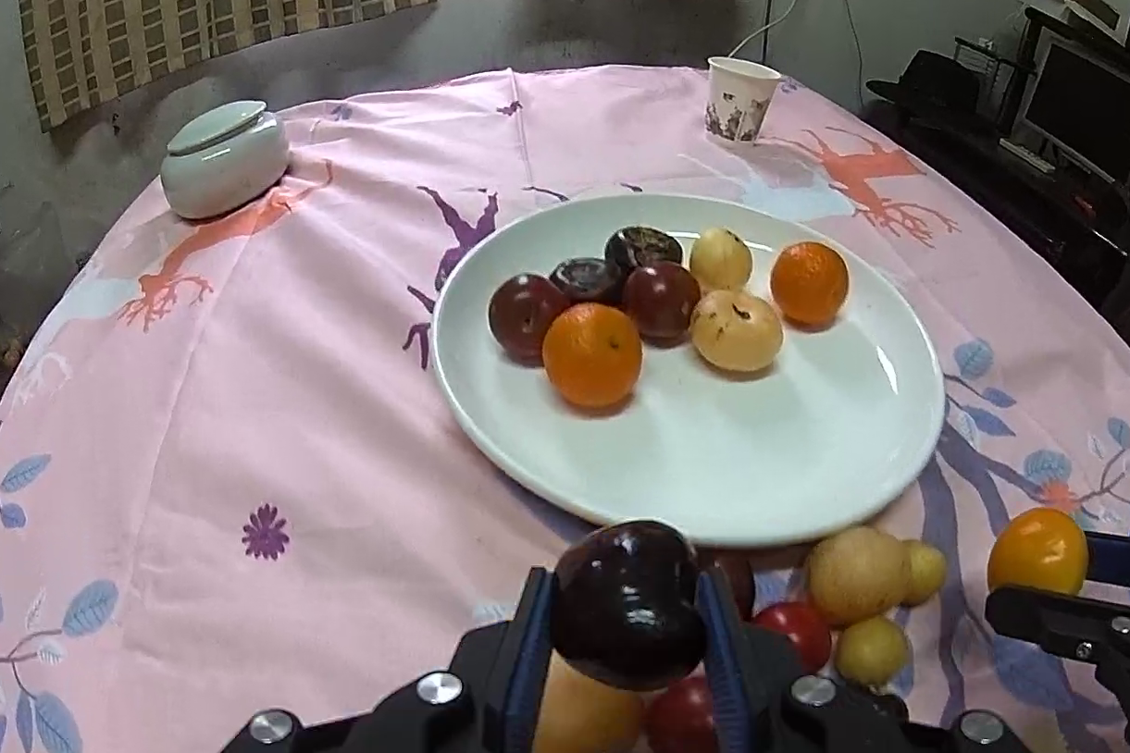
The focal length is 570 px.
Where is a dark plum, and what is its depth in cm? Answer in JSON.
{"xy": [629, 619], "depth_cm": 10.4}
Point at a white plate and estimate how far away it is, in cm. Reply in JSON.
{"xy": [717, 462], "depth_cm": 24.5}
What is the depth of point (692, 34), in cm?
101.1
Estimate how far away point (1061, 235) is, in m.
0.787
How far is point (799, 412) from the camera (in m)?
0.268
